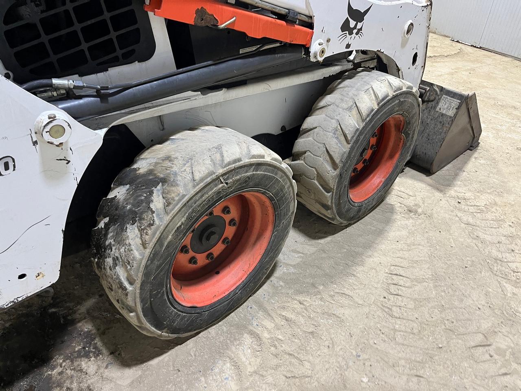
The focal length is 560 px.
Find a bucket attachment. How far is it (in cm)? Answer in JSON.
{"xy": [445, 126], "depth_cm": 301.9}
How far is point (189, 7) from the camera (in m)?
1.679
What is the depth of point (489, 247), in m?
2.639
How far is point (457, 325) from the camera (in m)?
2.242
